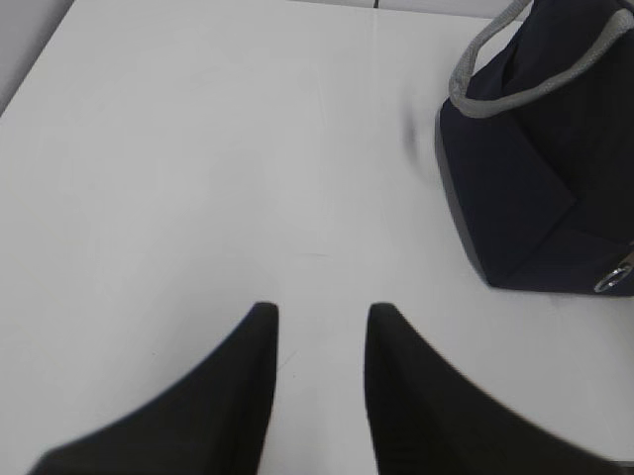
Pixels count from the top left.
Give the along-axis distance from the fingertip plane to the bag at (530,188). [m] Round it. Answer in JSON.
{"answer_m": 0.24}
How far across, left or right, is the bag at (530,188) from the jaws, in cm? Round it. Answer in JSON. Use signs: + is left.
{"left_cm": -15}
